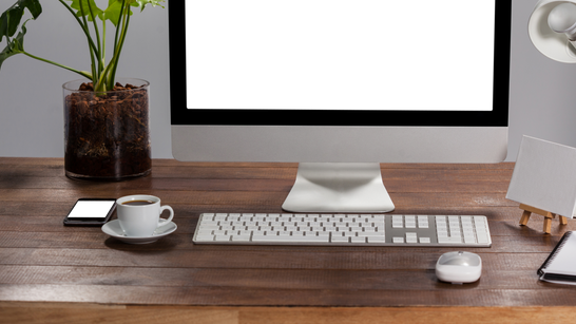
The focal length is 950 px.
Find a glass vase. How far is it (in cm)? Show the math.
Position in the image: (107, 131)
Edge pixels: (106, 179), (117, 79)
Span in pixels = √((117 - 106)² + (179 - 79)²) = 101 px
True span ≈ 16.9 cm
Depth = focal length · true span / span in pixels = 950 · 16.9 / 101 = 159.0 cm
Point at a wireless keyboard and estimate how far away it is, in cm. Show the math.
Position in the image: (342, 230)
Edge pixels: (196, 228), (487, 230)
Span in pixels = √((487 - 196)² + (230 - 228)²) = 291 px
True span ≈ 41.1 cm
Depth = focal length · true span / span in pixels = 950 · 41.1 / 291 = 134.2 cm
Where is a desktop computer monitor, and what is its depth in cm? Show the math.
Position in the image: (339, 50)
Edge pixels: (171, 46), (506, 50)
Span in pixels = √((506 - 171)² + (50 - 46)²) = 335 px
True span ≈ 50.8 cm
Depth = focal length · true span / span in pixels = 950 · 50.8 / 335 = 144.1 cm
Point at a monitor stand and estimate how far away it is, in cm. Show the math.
Position in the image: (339, 189)
Edge pixels: (291, 189), (385, 189)
Span in pixels = 385 - 291 = 94 px
True span ≈ 14.7 cm
Depth = focal length · true span / span in pixels = 950 · 14.7 / 94 = 148.6 cm
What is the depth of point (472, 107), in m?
1.442
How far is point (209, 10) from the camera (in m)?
1.439
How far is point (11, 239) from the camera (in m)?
1.338
